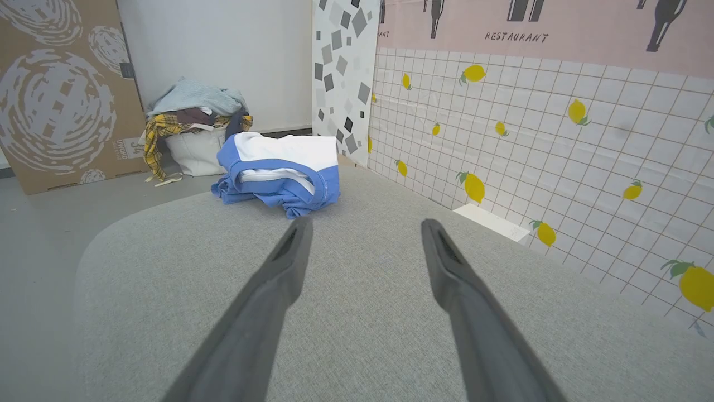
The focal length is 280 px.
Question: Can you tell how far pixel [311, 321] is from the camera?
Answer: Maybe 26.3 cm.

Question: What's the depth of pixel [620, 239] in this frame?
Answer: About 67.3 cm.

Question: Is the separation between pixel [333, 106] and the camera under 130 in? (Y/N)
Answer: Y

